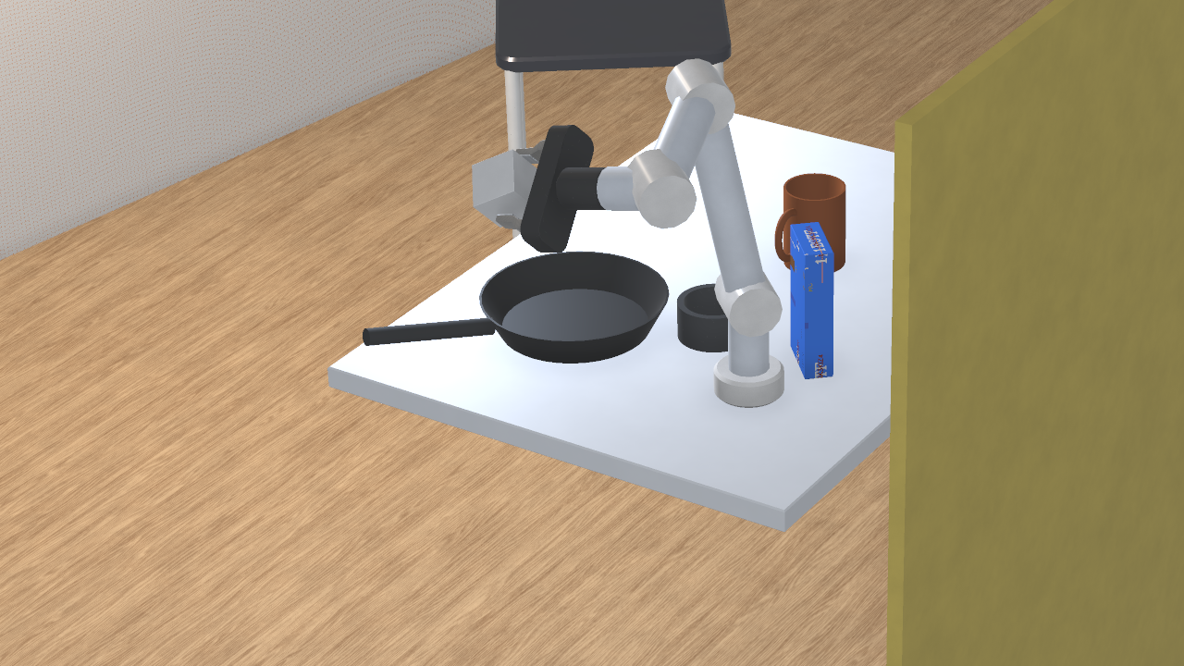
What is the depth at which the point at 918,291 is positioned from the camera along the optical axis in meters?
3.37

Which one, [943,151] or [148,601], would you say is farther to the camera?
[148,601]

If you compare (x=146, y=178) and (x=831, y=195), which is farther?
(x=146, y=178)

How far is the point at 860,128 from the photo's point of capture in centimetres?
659.3

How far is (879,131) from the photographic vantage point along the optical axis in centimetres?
657.5

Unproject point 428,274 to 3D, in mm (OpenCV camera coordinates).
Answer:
(-315, -113, 6079)

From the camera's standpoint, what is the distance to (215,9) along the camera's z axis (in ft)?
20.98

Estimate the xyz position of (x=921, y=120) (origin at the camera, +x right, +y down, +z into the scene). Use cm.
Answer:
(34.2, -22.0, 326.9)

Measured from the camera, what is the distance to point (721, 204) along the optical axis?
3.68m

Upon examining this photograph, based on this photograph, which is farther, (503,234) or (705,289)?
(503,234)

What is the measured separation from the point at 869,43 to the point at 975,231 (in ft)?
11.69

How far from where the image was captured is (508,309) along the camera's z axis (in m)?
4.03

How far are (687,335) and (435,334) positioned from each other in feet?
1.04

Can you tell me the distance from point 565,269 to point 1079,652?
0.83 metres

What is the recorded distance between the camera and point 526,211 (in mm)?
3564

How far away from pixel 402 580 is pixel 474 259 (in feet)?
3.71

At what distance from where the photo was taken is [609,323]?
3989 millimetres
